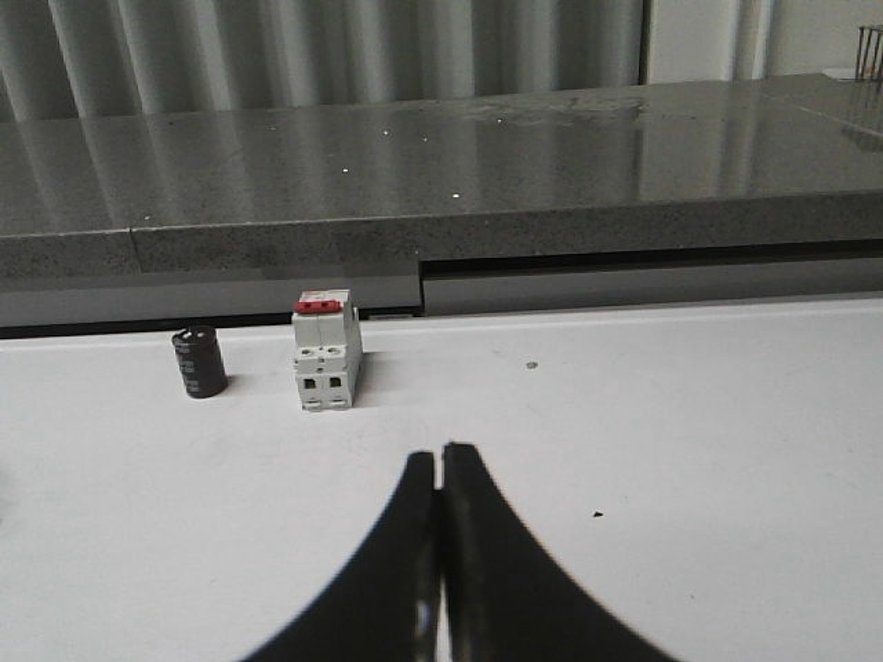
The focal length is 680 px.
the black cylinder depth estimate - 0.481 m.
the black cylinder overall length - 0.051 m.
